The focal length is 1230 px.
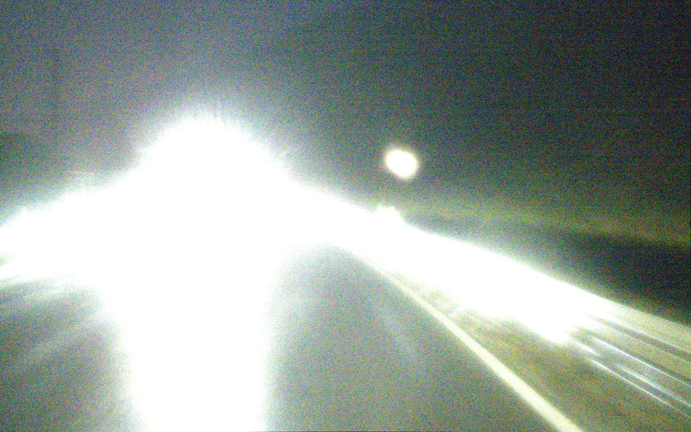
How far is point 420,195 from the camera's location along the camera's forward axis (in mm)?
39969

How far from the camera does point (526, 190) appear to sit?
36296mm

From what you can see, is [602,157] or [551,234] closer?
[551,234]

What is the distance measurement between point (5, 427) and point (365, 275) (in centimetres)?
3201

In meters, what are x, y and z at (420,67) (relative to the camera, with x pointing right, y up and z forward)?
(2.49, 4.60, 39.72)

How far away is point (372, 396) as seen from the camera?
9.55 m

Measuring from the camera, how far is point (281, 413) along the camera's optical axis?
28.5ft

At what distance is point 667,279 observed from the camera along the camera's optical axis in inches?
593

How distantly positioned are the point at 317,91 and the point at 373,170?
3.09m

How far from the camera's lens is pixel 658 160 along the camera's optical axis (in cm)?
2636

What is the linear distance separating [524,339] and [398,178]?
90.9ft

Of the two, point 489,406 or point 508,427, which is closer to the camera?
point 508,427

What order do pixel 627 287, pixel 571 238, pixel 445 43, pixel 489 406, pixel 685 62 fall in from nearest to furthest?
pixel 489 406
pixel 627 287
pixel 571 238
pixel 445 43
pixel 685 62

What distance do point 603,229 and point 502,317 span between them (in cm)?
878

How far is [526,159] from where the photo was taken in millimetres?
42898

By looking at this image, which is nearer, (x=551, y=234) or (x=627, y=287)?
(x=627, y=287)

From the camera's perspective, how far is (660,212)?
20703mm

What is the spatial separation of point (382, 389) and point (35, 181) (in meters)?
25.1

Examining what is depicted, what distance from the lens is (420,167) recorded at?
39815mm

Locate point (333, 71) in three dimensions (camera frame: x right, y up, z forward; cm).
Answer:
(-33, 447, 3973)

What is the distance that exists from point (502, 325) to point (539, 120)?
33632 millimetres

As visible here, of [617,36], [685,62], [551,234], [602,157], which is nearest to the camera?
[551,234]

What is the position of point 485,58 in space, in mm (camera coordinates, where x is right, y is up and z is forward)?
(4553, 4875, 39486)
